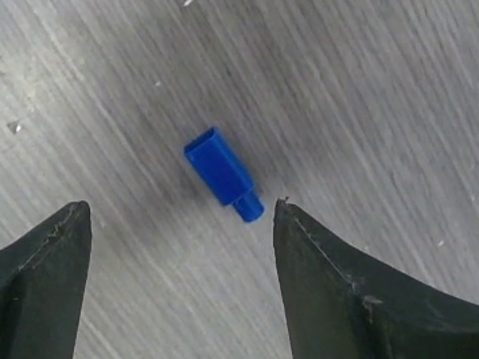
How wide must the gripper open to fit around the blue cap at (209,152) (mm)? Roughly 13 millimetres
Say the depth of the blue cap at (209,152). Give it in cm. Roughly 17.2 centimetres
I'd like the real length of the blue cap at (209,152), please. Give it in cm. Roughly 3.4 centimetres
